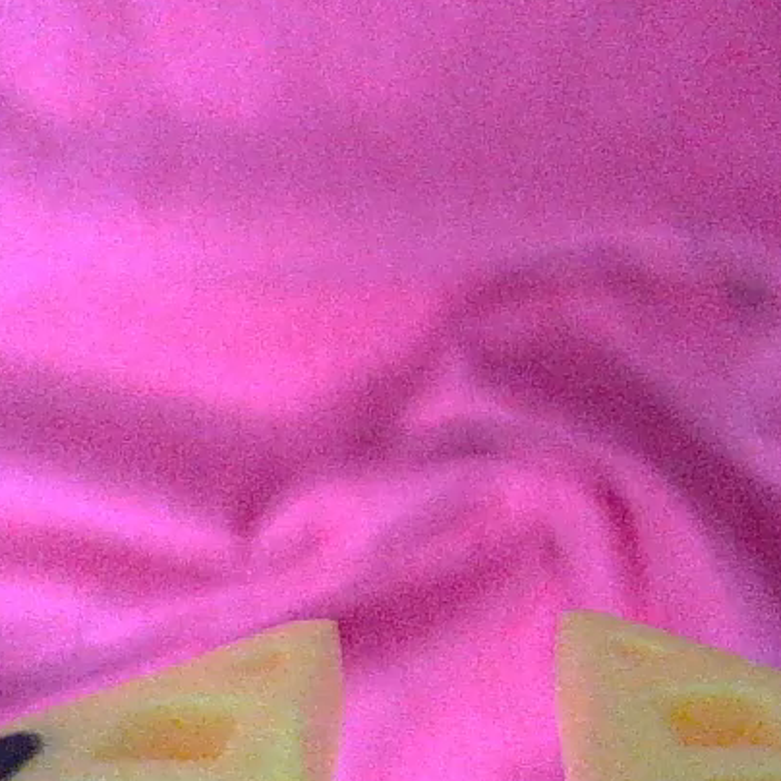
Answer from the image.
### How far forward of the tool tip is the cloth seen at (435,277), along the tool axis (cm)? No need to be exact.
~5 cm

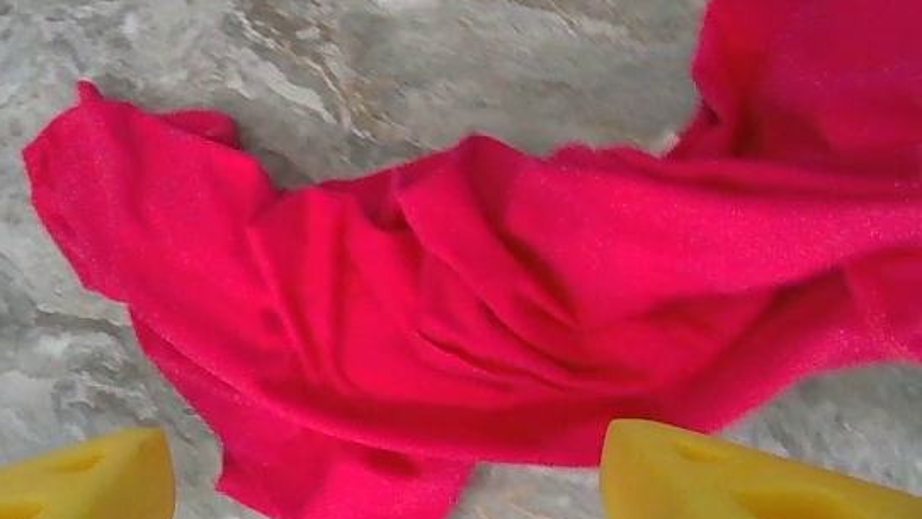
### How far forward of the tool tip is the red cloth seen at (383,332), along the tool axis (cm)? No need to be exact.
~17 cm

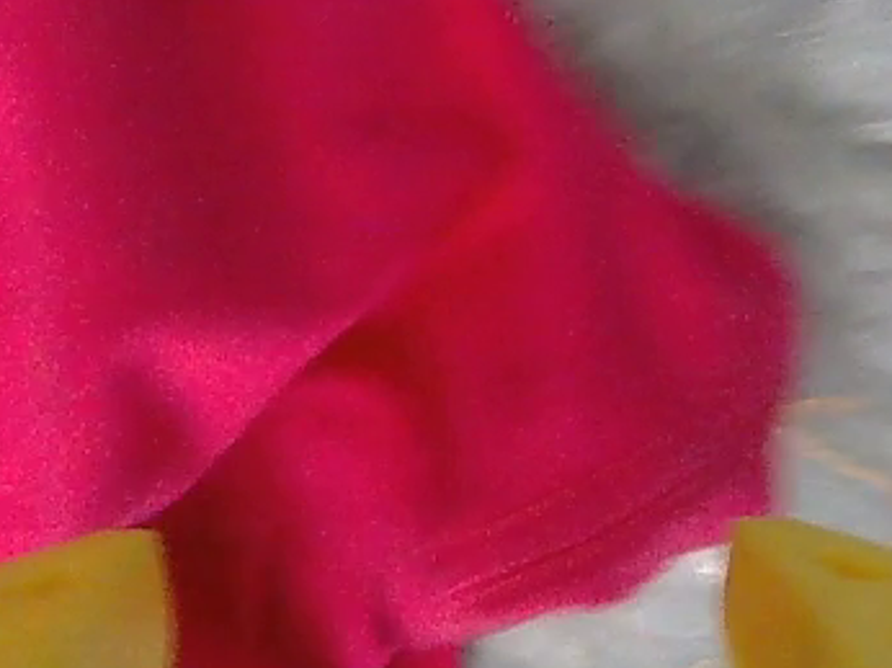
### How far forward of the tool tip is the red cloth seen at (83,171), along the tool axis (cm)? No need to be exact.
~6 cm

